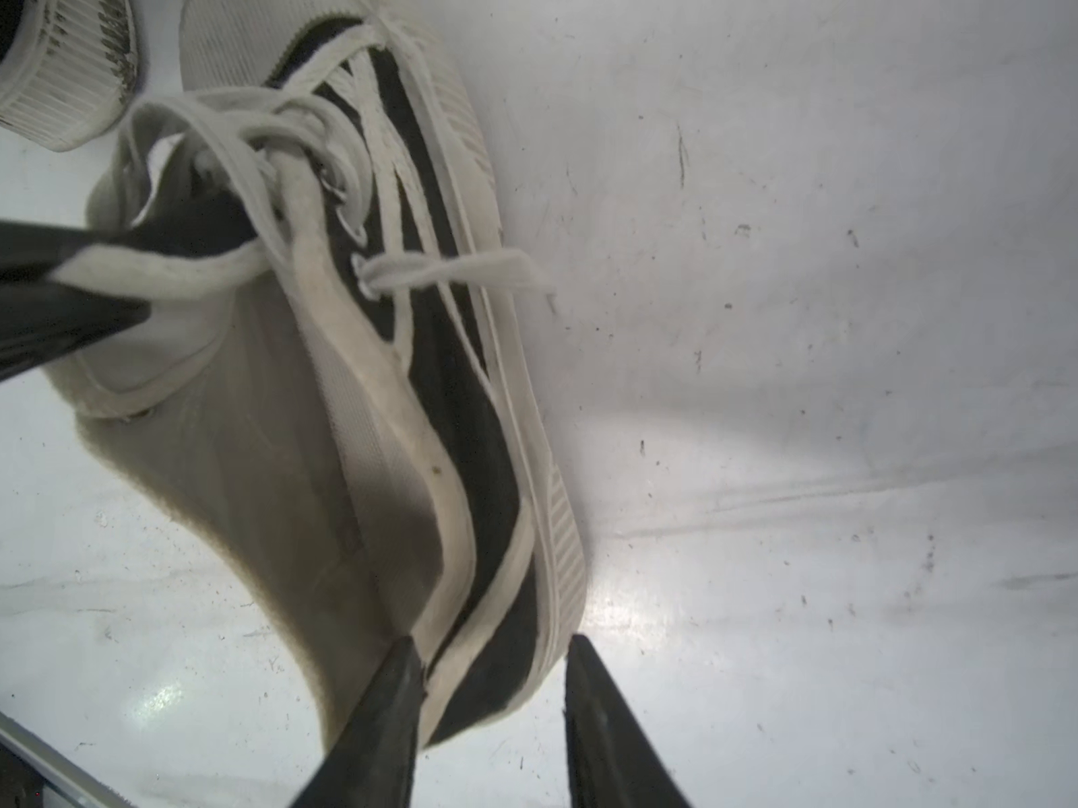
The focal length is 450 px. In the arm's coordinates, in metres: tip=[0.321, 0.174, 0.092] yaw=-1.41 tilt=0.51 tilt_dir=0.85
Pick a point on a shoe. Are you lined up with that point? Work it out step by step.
Shoe: pixel (39, 62)
Spot straight below the gripper: (543, 570)
Gap right in the image ≈ -0.207 m
Gap up in the image ≈ 0.171 m
Image right, in the arm's axes = (cos(yaw), sin(yaw)) = (cos(-1.41), sin(-1.41)) = (0.160, -0.987)
Image up, in the arm's axes = (-sin(yaw), cos(yaw)) = (0.987, 0.160)
Move = gap right × image right + gap up × image up = -0.207 × (0.160, -0.987) + 0.171 × (0.987, 0.160) = (0.136, 0.232) m
Goal = tip + move = (0.321, 0.174) + (0.136, 0.232) = (0.457, 0.406) m
Length of the move = √(0.136² + 0.232²) = 0.269 m
Lined up (within 0.02 m)? 0.269 ≥ 0.02, so no
